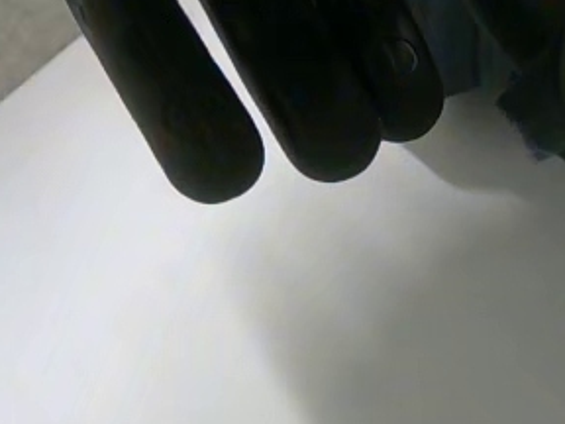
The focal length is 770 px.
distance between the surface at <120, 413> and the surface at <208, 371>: 1.3 inches
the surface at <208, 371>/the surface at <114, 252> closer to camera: The surface at <208, 371>
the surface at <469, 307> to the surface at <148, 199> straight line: 7.4 inches
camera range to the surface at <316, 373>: 8.2 inches
